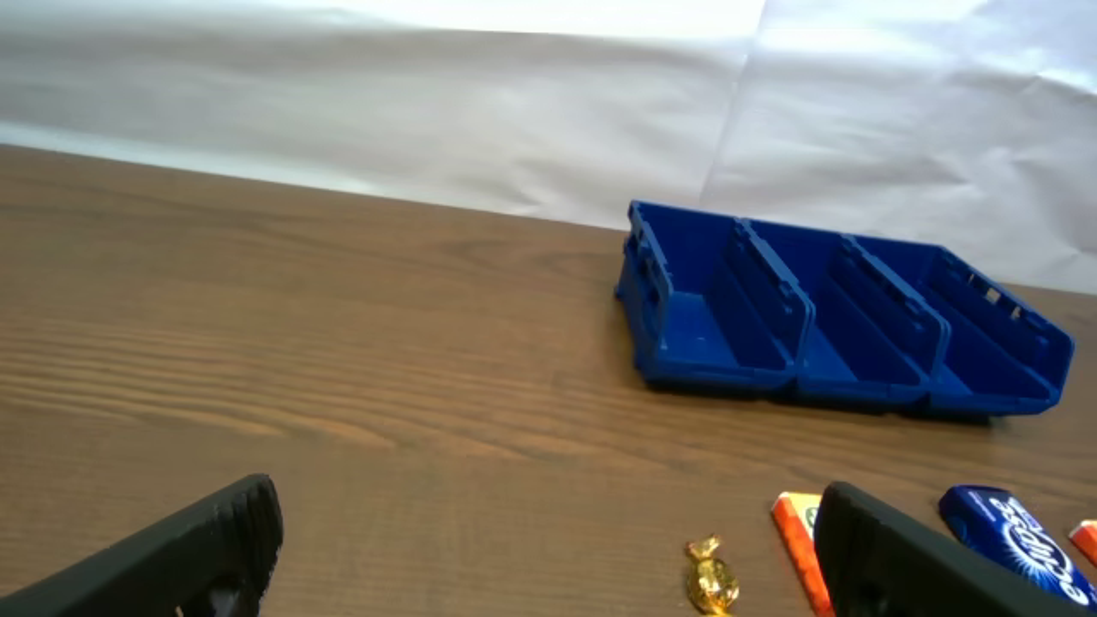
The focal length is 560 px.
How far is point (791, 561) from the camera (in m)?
0.290
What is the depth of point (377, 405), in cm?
33.8
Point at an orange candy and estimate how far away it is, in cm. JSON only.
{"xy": [801, 525], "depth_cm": 29.8}
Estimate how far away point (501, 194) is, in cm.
58.9
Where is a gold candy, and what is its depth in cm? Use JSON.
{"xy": [710, 576], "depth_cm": 26.4}
